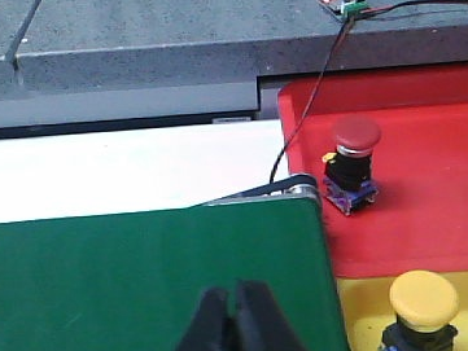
How far should the jaws open to grab the yellow button at pixel (423, 298)?
3.6 centimetres
